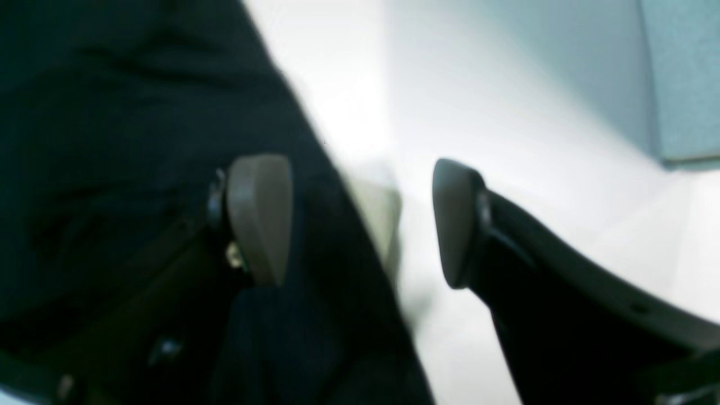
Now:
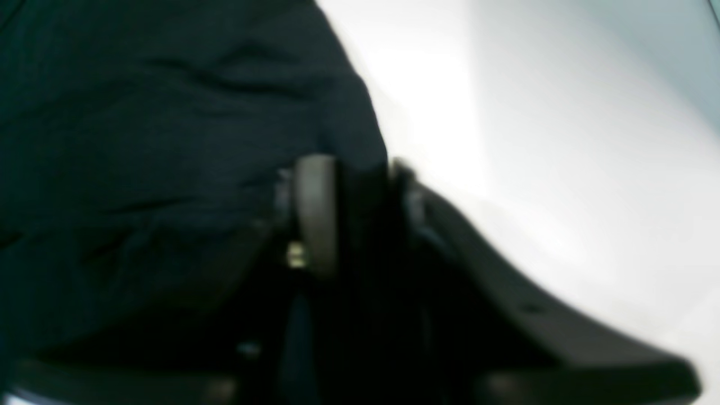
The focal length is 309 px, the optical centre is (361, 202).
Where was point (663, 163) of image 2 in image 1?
[495, 179]
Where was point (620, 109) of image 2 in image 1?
[465, 139]
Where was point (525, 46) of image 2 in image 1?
[396, 92]
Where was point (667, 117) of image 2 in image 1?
[499, 144]
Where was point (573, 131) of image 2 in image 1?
[430, 157]
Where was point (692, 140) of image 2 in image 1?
[517, 161]
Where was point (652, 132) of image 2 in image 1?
[488, 156]
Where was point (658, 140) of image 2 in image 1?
[492, 161]
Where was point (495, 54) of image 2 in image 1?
[373, 98]
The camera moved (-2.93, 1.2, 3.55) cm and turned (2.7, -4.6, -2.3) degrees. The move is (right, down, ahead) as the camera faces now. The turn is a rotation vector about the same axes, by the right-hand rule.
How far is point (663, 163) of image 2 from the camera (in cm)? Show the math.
Same point in image 1: (495, 179)
Lens distortion: small
Without the rotation = (495, 179) rotated by (-2.7, 4.6, 2.3) degrees = (526, 199)
Disparity in x = 526 − 663 = -137 px
Pixels from centre = 526 − 361 = 165 px
Depth = (focal length × move right − pixels from centre × move ahead) ÷ disparity = (309 × (-2.93) − 165 × 3.55) ÷ (-137) = (-905.37 − 585.75) ÷ (-137) = -1491.12 ÷ (-137) = 10.9 cm
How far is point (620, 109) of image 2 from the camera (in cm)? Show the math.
Same point in image 1: (465, 139)
Lens distortion: small
Without the rotation = (465, 139) rotated by (-2.7, 4.6, 2.3) degrees = (495, 157)
Disparity in x = 495 − 620 = -125 px
Pixels from centre = 495 − 361 = 134 px
Depth = (focal length × move right − pixels from centre × move ahead) ÷ disparity = (309 × (-2.93) − 134 × 3.55) ÷ (-125) = (-905.37 − 475.7) ÷ (-125) = -1381.07 ÷ (-125) = 11.0 cm
